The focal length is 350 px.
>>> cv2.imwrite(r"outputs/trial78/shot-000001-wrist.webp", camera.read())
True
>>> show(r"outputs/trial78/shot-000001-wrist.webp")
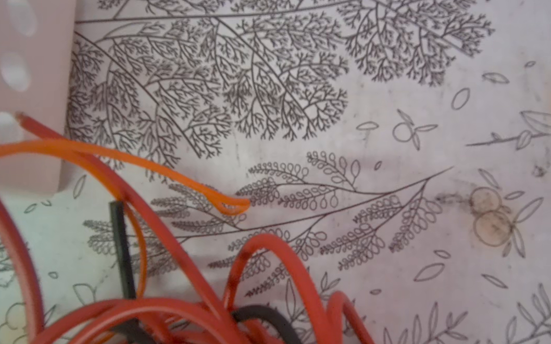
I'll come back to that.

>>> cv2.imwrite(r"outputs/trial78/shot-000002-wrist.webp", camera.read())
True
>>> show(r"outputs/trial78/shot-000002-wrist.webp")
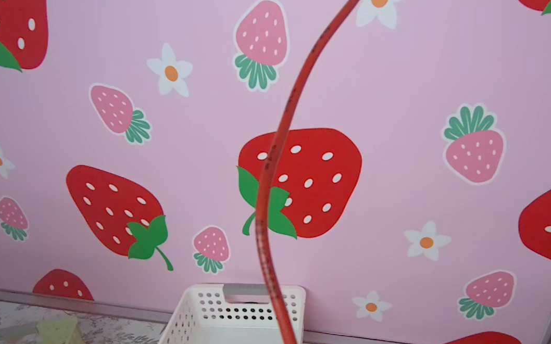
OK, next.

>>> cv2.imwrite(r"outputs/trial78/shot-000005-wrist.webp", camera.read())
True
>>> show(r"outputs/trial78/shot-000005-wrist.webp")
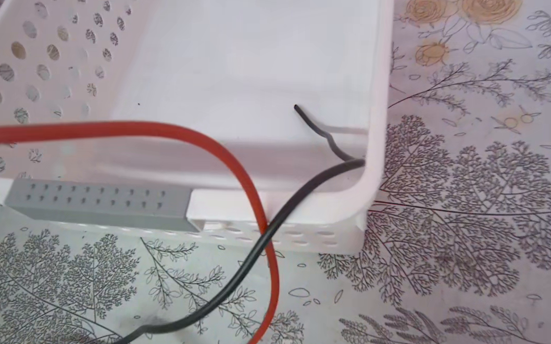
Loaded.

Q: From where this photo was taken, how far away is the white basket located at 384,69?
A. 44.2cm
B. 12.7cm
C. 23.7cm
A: B
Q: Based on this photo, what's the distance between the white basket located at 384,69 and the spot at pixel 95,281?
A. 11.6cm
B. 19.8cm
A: B
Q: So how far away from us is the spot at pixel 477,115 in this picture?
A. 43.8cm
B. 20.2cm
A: B
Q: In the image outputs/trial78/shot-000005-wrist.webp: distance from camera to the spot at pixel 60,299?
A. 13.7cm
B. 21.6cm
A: B
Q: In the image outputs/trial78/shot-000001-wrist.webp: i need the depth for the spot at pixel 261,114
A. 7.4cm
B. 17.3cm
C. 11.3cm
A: C
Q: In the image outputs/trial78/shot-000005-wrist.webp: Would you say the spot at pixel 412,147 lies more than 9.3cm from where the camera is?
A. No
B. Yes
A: B
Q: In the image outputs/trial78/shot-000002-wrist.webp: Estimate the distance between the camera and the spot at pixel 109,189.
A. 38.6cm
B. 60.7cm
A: B
